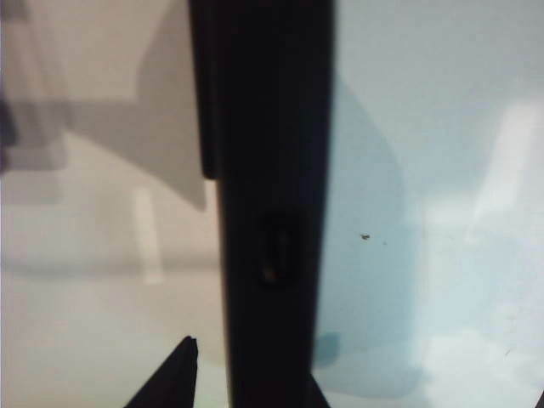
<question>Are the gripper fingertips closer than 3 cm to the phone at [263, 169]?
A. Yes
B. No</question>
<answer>B.</answer>
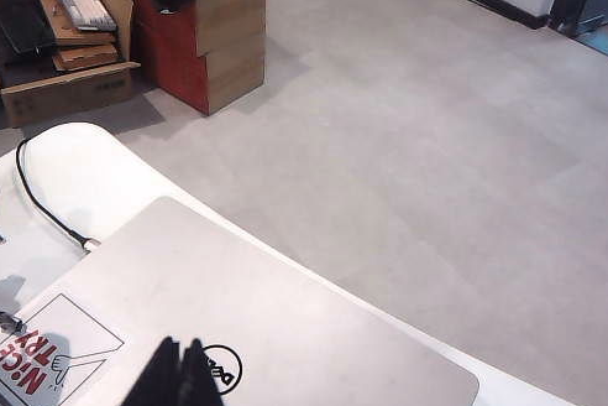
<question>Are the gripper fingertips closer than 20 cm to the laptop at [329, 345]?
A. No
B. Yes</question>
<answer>A.</answer>
